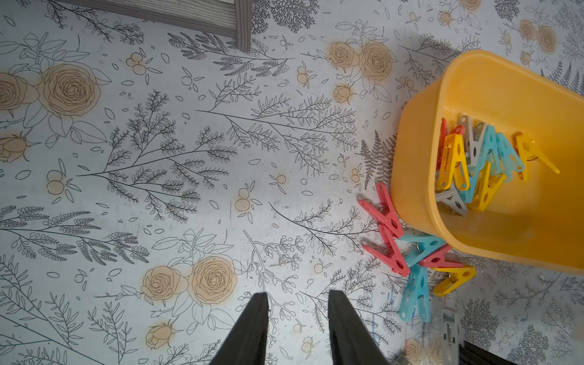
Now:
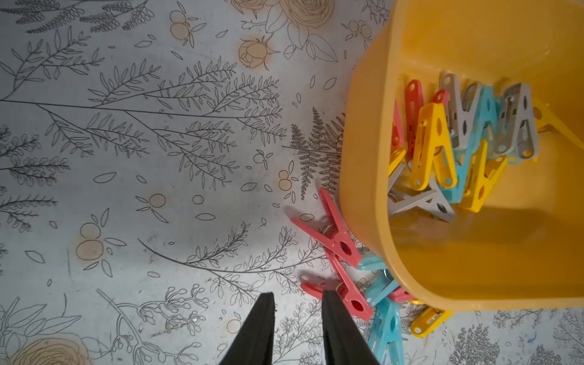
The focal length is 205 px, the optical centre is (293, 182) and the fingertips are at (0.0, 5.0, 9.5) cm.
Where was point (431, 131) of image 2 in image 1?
[453, 151]
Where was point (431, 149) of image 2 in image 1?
[453, 163]
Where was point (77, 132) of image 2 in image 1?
[243, 133]
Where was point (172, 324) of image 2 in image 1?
[282, 260]
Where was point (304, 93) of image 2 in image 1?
[370, 120]
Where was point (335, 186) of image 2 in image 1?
[386, 183]
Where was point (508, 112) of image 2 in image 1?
[505, 144]
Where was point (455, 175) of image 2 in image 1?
[468, 182]
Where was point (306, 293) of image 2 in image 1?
[364, 254]
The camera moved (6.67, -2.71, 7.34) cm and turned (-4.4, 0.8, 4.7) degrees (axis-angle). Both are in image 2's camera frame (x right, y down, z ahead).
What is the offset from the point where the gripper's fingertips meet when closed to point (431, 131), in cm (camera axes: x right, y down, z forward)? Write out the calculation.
In image 1: (453, 151)
Lens distortion: small, but non-square pixels can throw off triangulation
Estimated depth ≈ 13.7 cm
Right of the camera ≈ 9.2 cm
Down from the camera ≈ -3.2 cm
From the fingertips = (right, down, depth) - fingertips = (9.2, -3.2, 13.7) - (0.0, 5.0, 9.5) = (9.2, -8.2, 4.2) cm
Is that point where the fingertips would close? no
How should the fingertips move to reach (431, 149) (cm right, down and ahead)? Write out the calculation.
In image 1: (453, 163)
Lens distortion: small
Corrected for the turn = (453, 163) rotated by (4.4, -0.8, -4.7) degrees = (448, 134)
Disparity in x = 448 - 431 = 17 px
Pixels from centre = 448 - 293 = 155 px
Depth = (focal length * move right - pixels from centre * move ahead) / disparity = (205 * 6.67 - 155 * 7.34) / 17 = (1367.35 - 1137.7) / 17 = 229.65 / 17 = 13.5 cm
Right of the camera ≈ 9.0 cm
Down from the camera ≈ -2.0 cm
From the fingertips = (right, down, depth) - fingertips = (9.0, -2.0, 13.5) - (0.0, 5.0, 9.5) = (9.0, -7.0, 4.0) cm
Is that point where the fingertips would close? no
